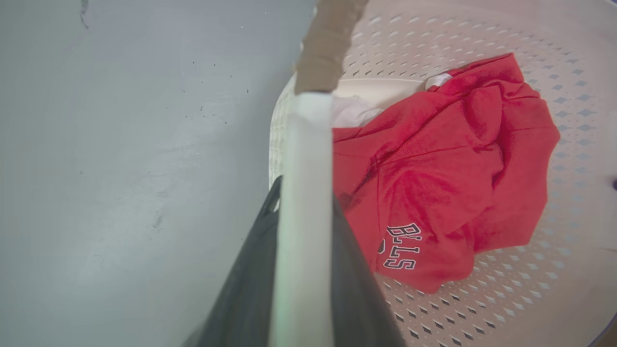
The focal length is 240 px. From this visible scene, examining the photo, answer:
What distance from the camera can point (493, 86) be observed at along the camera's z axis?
0.647ft

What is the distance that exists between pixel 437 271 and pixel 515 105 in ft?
0.533

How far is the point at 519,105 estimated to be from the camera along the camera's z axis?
0.638 feet

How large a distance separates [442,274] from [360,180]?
120 millimetres

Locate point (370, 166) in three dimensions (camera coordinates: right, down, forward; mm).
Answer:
(56, 1, 213)

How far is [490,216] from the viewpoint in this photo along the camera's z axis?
212 mm

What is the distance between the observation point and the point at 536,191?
202 millimetres

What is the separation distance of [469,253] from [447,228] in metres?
0.047

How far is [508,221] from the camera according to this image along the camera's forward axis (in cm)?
21.2

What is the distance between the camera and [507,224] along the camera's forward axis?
0.213 m

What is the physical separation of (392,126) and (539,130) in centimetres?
12.0

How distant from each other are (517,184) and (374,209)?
0.419 ft

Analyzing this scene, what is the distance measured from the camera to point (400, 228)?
0.209 m

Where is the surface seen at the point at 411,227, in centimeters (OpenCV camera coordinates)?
(9.2, 5.5, 20.8)

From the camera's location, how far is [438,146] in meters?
0.200

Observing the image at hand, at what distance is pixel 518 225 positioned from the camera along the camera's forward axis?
0.213m

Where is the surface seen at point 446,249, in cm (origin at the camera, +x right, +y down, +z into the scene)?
(12.3, 7.5, 20.6)

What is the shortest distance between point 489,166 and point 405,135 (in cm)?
7.3
